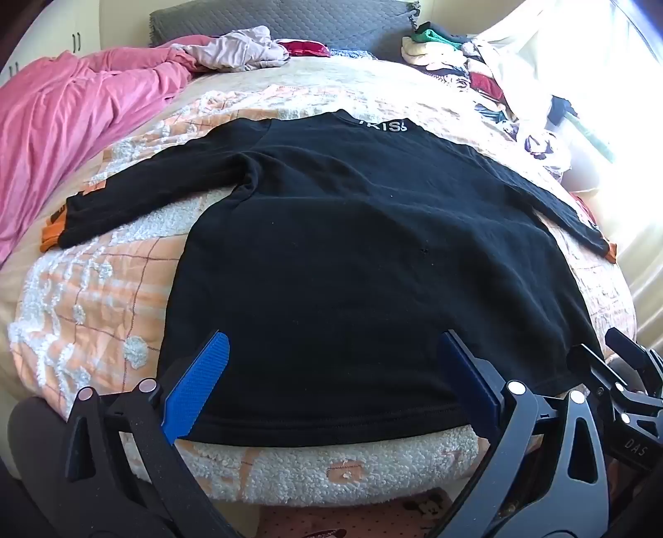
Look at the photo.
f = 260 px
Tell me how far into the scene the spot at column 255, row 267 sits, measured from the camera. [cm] Close to 17.9 cm.
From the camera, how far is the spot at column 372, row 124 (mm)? I'd say 387 mm.
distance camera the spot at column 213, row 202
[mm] Roughly 243 mm from the viewpoint.
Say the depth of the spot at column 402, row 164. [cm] Looks like 31.9 cm.
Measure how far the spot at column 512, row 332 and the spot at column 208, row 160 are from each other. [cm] 36.8 cm or so.
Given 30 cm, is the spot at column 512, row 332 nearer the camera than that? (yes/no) Yes
